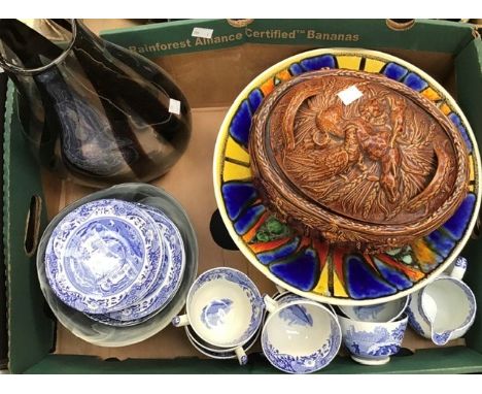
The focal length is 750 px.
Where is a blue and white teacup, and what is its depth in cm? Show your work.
Location: (222, 308)
Opposite edges: (187, 293), (260, 324)
Apparent size = √((260 − 187)² + (324 − 293)²) = 79 px
Real size ≈ 9.8 cm
Depth = focal length × real size ÷ apparent size = 750 × 9.8 ÷ 79 = 93.0 cm
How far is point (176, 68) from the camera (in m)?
0.988
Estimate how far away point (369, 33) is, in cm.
93.5
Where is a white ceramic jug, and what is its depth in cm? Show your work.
Location: (443, 306)
Opposite edges: (425, 337), (466, 260)
Apparent size = √((466 − 425)² + (337 − 260)²) = 87 px
Real size ≈ 11.0 cm
Depth = focal length × real size ÷ apparent size = 750 × 11.0 ÷ 87 = 94.8 cm
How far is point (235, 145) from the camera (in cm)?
91.9
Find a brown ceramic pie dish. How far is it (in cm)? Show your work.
Location: (356, 160)
Opposite edges: (251, 129), (466, 189)
Apparent size = √((466 − 251)² + (189 − 129)²) = 223 px
Real size ≈ 23.7 cm
Depth = focal length × real size ÷ apparent size = 750 × 23.7 ÷ 223 = 79.7 cm
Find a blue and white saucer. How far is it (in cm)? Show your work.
Location: (103, 256)
Opposite edges: (56, 293), (152, 219)
Apparent size = √((152 − 56)² + (293 − 219)²) = 121 px
Real size ≈ 12.8 cm
Depth = focal length × real size ÷ apparent size = 750 × 12.8 ÷ 121 = 79.3 cm
